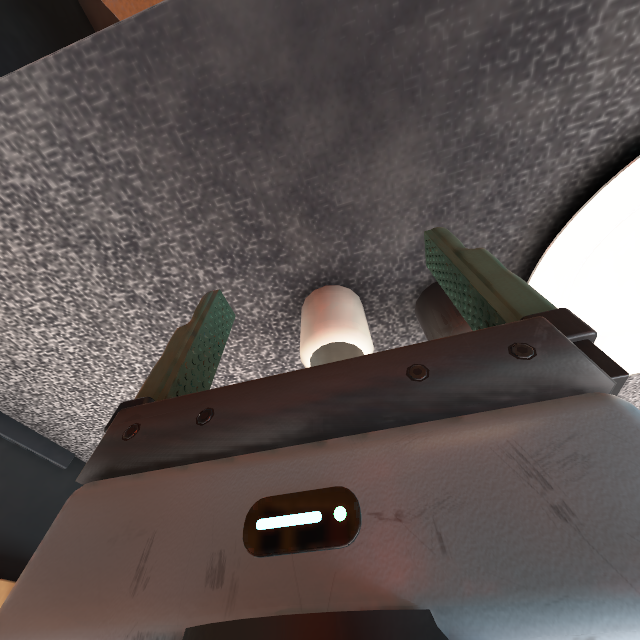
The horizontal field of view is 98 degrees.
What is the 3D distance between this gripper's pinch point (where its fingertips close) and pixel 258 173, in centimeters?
9.3

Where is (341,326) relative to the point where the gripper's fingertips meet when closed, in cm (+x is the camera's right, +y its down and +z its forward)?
(1.4, 2.8, 4.0)

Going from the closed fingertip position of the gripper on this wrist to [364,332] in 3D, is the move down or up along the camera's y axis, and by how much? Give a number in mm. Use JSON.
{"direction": "down", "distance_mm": 32}

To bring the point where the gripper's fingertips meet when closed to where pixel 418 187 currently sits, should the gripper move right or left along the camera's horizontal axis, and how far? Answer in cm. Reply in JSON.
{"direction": "right", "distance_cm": 6.8}

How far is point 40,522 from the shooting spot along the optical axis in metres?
0.351

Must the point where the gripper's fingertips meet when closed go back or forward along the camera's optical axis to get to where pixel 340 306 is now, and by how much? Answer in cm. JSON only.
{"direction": "forward", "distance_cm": 5.9}

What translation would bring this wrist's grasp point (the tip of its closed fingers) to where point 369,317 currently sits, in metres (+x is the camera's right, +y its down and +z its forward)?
(0.047, 0.021, 0.112)

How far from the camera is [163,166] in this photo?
18.1 cm

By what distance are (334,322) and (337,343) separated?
0.210 ft

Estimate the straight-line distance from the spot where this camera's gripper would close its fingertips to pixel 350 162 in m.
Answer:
0.089

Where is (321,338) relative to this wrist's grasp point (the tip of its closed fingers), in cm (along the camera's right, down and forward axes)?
(0.1, 3.6, 4.0)

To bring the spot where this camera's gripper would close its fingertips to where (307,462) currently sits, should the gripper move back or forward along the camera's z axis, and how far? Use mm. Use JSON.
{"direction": "back", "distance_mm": 101}

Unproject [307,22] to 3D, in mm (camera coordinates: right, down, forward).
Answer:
(-6, -154, 143)

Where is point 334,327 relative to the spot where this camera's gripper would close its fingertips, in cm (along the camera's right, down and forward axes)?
(0.9, 2.9, 4.0)

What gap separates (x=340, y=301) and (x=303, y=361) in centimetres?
5.4

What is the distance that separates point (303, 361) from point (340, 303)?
52 millimetres

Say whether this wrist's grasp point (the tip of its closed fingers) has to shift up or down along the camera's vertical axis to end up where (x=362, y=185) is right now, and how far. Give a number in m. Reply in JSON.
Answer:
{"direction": "up", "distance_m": 0.070}

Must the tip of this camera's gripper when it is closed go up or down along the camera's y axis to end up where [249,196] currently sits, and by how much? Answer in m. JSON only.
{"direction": "up", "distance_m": 0.063}

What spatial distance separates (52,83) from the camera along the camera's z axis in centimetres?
15.5

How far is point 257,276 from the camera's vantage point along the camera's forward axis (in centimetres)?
23.3
